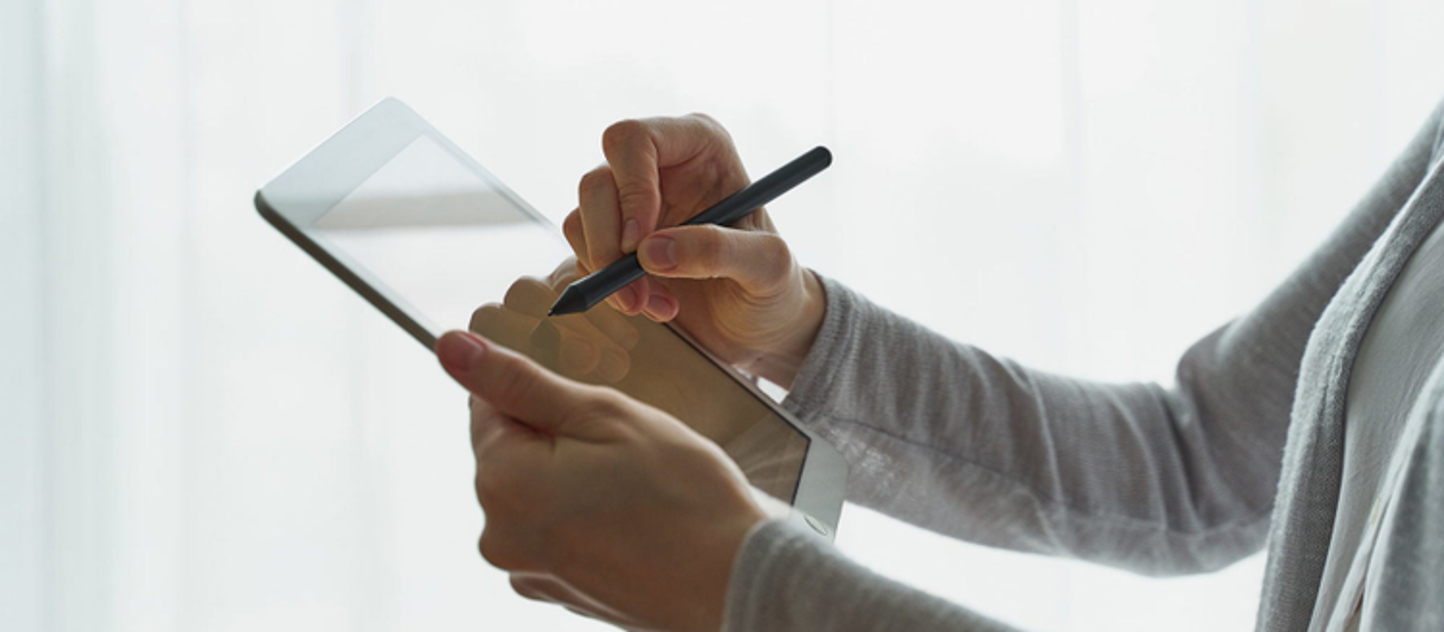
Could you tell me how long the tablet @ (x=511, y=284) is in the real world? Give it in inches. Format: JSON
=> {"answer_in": 9.0}
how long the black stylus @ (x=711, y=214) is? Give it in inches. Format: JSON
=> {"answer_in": 5.1}
